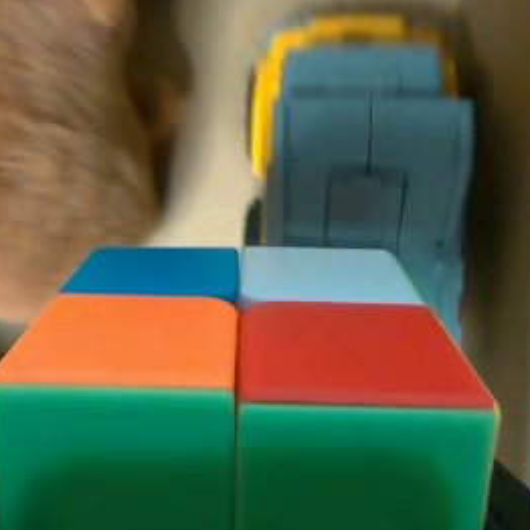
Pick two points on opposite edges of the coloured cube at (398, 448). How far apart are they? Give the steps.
Physical size ≈ 2.4 cm
Endpoints: (239, 448), (492, 448)
Apparent size = 492 - 239 = 253 px
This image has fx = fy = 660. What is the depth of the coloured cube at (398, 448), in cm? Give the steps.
Depth = focal length · physical size / apparent size = 660 · 2.4 / 253 = 6.3 cm
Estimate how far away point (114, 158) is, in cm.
16.8
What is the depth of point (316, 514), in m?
0.064
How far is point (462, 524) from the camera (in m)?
0.065
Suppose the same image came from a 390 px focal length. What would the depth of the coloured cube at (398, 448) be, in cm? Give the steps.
Depth = focal length · physical size / apparent size = 390 · 2.4 / 253 = 3.7 cm
